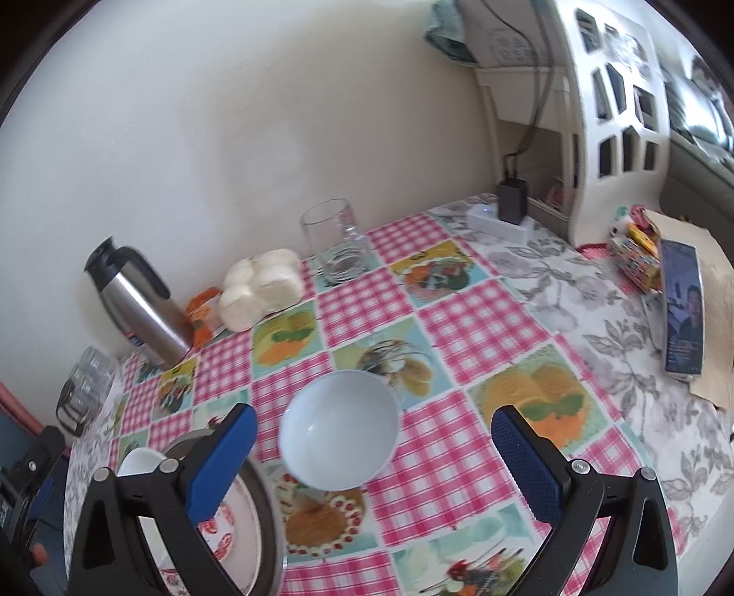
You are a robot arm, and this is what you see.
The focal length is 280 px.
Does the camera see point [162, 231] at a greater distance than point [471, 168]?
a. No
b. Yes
a
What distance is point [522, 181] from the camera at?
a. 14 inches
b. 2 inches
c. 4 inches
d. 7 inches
a
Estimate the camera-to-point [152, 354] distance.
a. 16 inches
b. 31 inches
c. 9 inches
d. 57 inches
a
